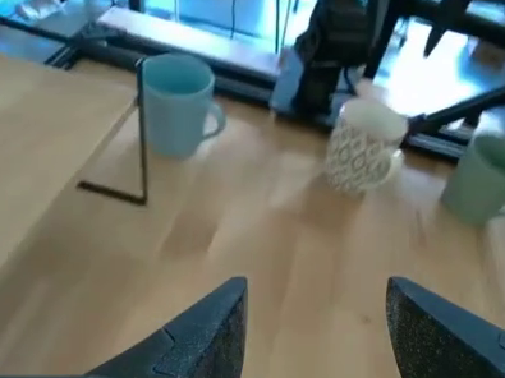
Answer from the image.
teleop check: sideways distance from claw to the grey-patterned mug? Give it in centimetres.
=> 10.0 cm to the right.
Given the gripper's current pointing direction, how far ahead of the fingertips is the grey-patterned mug? Give it in centimetres.
=> 40.6 cm.
